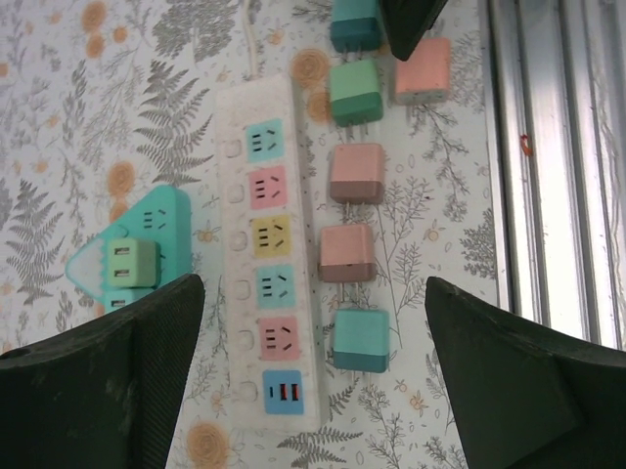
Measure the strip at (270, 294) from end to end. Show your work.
Real span: about 29.7 cm
Edges: (258, 81), (278, 432)
Apparent span = sqrt((278 - 258)^2 + (432 - 81)^2) = 352 px
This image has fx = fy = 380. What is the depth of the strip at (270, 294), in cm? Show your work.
Distance = focal length * real span / apparent span = 380 * 29.7 / 352 = 32.1 cm
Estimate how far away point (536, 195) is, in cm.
28.6
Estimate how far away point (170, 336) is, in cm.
11.5
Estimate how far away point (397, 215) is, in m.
0.318
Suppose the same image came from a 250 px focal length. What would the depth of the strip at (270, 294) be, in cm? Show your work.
Distance = focal length * real span / apparent span = 250 * 29.7 / 352 = 21.1 cm
